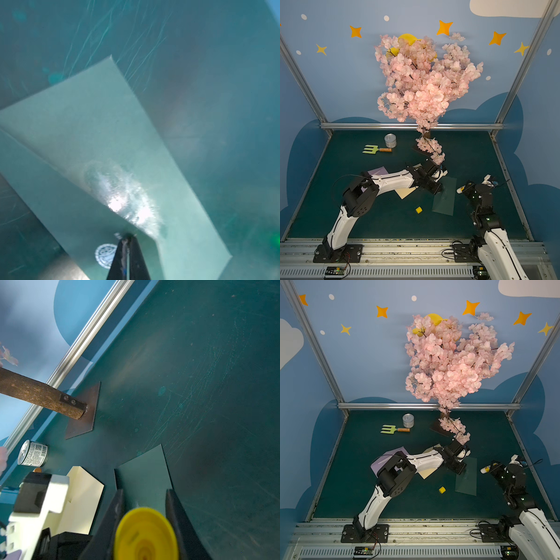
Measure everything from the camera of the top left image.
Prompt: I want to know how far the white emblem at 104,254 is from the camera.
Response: 11.6 centimeters

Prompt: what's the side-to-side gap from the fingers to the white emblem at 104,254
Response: 1.8 centimeters to the left

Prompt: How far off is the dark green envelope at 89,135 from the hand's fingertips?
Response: 7.2 centimeters

